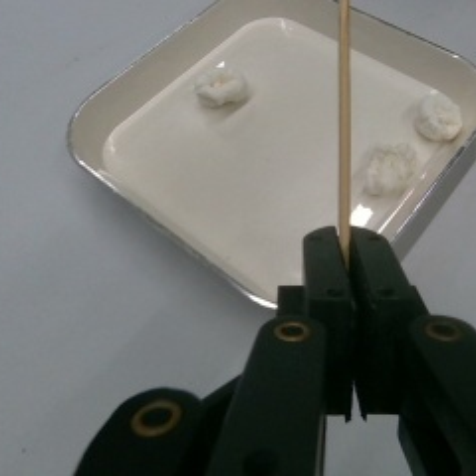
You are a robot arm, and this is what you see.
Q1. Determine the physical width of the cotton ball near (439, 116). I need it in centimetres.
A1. 2.2

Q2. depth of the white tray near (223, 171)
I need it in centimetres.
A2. 19.7

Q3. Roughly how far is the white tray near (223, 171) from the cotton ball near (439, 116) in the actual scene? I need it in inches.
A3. 4.0

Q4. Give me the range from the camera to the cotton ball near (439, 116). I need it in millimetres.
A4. 194

